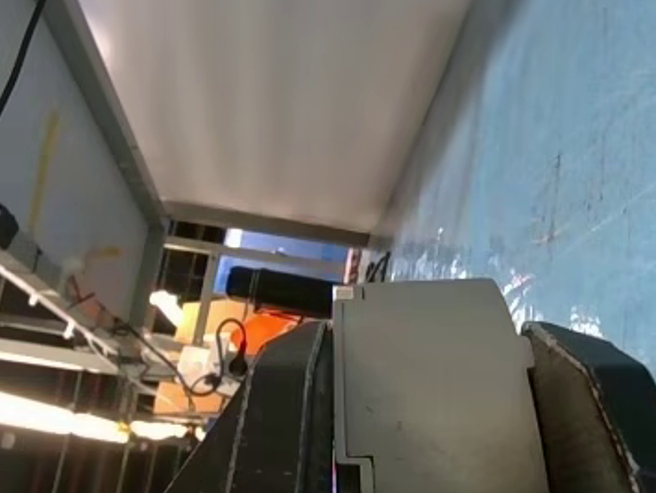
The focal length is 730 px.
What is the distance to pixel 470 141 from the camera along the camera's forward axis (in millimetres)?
558

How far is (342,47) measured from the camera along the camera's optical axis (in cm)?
86.8

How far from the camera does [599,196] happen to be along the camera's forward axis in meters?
0.257

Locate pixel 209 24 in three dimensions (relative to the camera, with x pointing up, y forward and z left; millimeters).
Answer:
(261, 871, 139)

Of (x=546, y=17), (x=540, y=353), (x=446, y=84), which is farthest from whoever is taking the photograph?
(x=446, y=84)

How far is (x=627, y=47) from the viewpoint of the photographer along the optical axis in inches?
10.15

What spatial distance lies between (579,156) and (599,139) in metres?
0.020

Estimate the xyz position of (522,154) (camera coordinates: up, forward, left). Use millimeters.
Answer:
(49, 386, -103)

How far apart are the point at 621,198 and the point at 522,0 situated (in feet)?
0.867

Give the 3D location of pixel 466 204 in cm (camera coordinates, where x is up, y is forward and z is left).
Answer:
(3.0, 52.8, -10.1)

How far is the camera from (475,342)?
9.2cm

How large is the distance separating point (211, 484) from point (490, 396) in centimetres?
3.8

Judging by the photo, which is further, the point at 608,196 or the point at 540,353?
the point at 608,196

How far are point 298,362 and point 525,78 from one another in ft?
1.196

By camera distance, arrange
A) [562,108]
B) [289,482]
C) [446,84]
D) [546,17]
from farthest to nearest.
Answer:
[446,84]
[546,17]
[562,108]
[289,482]

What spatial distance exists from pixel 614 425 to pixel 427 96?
899 mm

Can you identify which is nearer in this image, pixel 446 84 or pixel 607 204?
pixel 607 204

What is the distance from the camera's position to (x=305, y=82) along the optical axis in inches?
37.61

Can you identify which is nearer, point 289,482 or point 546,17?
point 289,482

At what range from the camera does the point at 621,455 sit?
2.57 inches

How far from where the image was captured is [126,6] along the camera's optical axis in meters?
0.861

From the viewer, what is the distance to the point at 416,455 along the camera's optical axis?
8.2 centimetres

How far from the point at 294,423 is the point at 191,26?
86.7 cm
